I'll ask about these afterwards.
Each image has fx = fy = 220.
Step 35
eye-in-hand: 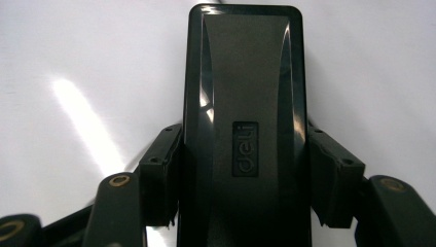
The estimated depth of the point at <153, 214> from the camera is 6.7 centimetres.
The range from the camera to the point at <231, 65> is 8.0 centimetres.
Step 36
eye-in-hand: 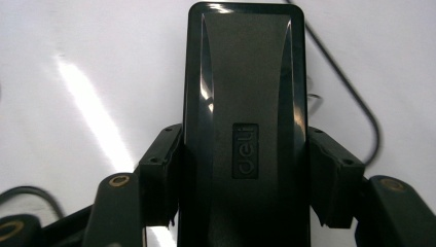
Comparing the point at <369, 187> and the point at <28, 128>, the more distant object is the point at <28, 128>.
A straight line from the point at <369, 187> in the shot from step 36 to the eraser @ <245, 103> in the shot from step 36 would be 4.4 centimetres long.
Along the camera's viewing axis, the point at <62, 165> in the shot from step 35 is 11.6 centimetres out.
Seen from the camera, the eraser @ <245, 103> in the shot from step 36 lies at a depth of 7.8 centimetres.
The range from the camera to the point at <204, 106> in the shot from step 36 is 7.8 centimetres.
